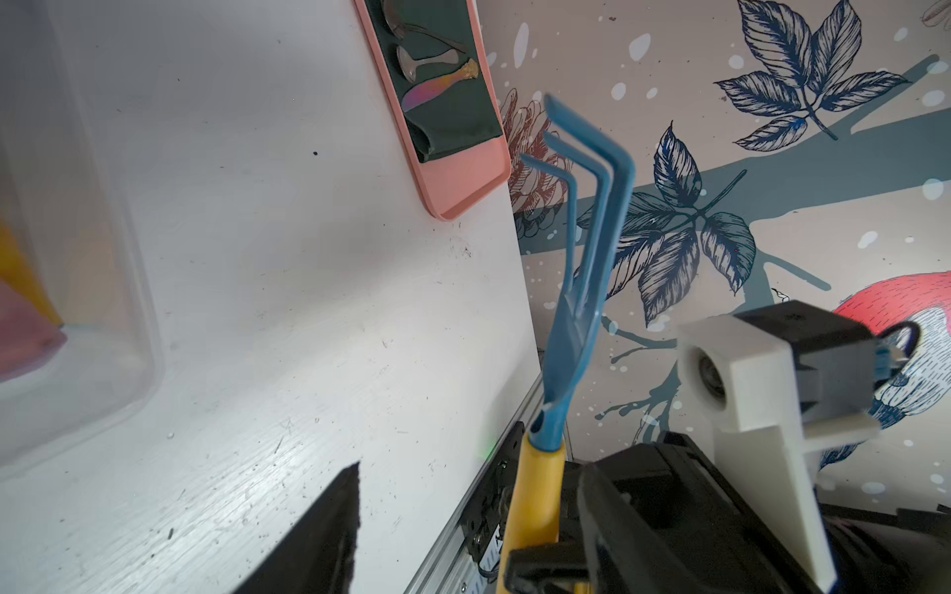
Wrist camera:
1. Tell the distance of the fingers tips to the storage box at [118, 361]. No need to be exact.
It's 21 centimetres.
